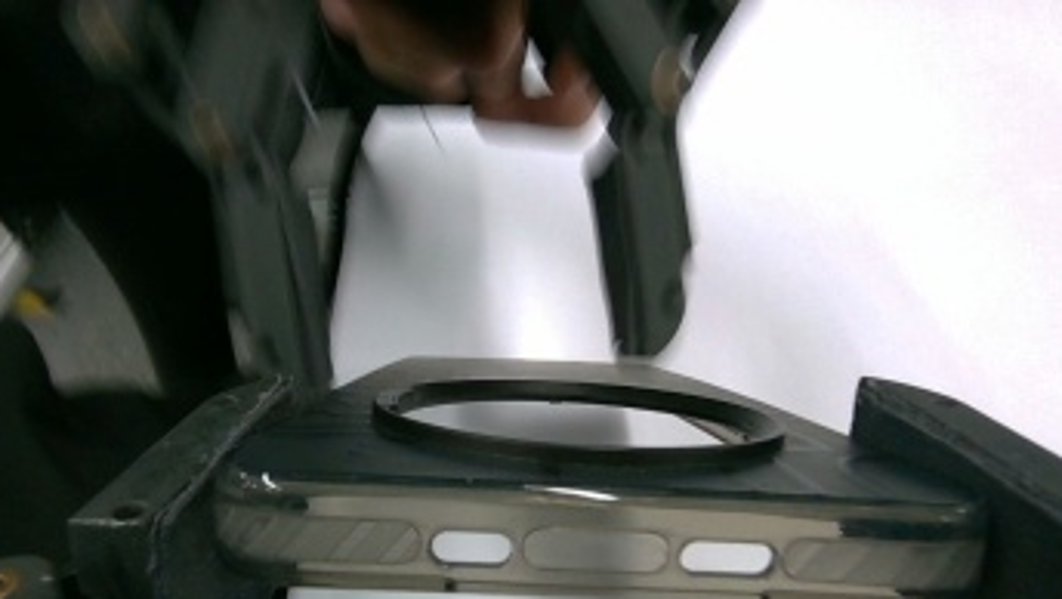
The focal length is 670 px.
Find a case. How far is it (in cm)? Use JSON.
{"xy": [600, 535], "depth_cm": 6.7}
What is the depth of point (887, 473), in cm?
7.8
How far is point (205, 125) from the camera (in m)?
0.108
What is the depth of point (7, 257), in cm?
127.8
